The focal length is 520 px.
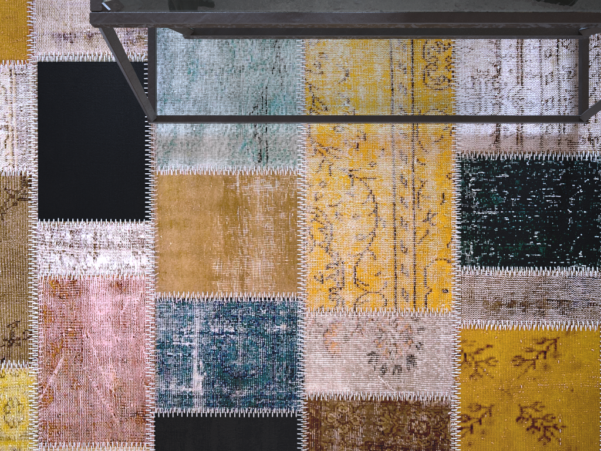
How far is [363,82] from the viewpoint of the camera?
102 cm

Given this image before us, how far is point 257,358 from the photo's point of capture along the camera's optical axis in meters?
1.02

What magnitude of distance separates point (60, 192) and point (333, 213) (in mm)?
536

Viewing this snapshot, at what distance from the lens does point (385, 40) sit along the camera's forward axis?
1.02 meters

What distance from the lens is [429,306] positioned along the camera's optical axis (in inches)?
40.2

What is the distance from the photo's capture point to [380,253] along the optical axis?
102cm

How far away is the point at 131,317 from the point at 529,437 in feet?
2.67

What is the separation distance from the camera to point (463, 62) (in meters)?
1.02

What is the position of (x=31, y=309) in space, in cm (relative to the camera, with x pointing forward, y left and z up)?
(102, 53, -16)

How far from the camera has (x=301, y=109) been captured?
40.1 inches

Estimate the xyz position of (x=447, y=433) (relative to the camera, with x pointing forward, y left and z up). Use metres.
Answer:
(1.02, -0.29, -0.40)

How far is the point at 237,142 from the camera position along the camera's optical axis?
3.34 ft

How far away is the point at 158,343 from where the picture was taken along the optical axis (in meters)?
1.02

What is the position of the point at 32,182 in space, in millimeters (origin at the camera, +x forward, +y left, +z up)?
(1018, 524, 90)

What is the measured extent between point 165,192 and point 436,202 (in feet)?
1.74

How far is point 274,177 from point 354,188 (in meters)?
0.16

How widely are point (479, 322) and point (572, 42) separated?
0.58 m

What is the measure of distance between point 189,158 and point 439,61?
52 cm
